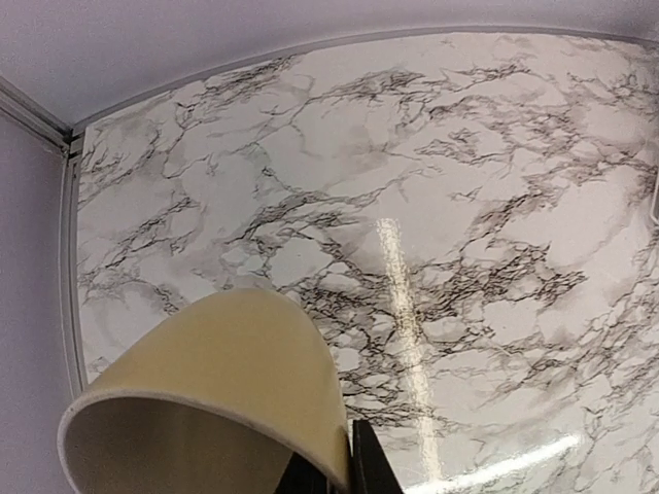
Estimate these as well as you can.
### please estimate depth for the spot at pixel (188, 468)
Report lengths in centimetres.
10.5

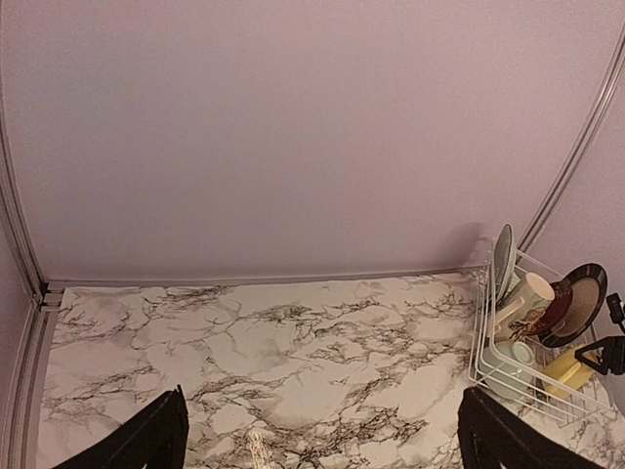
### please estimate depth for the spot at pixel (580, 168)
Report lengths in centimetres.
69.5

